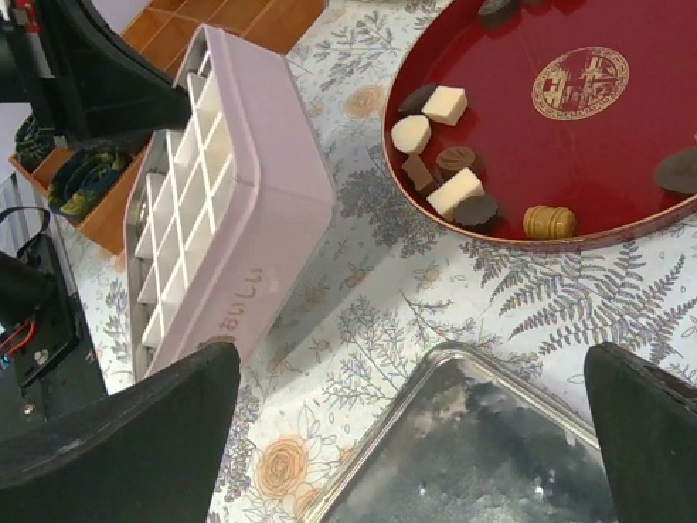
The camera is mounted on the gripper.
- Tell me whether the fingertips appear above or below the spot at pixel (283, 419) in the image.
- The fingertips appear above the spot at pixel (283, 419) in the image.
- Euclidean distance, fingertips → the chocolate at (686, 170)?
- Distance is 0.269m.
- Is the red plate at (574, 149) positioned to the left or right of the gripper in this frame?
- Right for the red plate at (574, 149).
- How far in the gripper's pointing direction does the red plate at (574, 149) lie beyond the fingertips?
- Something like 0.254m.
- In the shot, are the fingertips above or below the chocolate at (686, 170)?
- The fingertips appear below the chocolate at (686, 170) in the shot.
